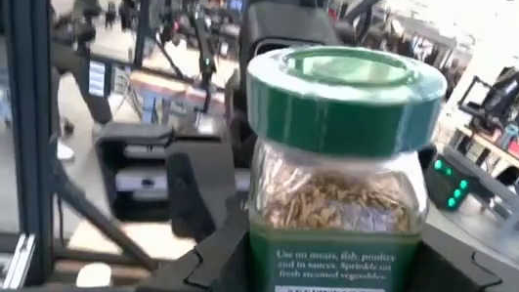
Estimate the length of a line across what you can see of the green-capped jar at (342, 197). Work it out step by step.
Actual span ≈ 4.2 cm
Endpoints: (250, 197), (426, 197)
Span in the image = 426 − 250 = 176 px
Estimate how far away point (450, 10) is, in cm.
420.4
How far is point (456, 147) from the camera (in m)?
3.83
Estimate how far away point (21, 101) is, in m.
0.43
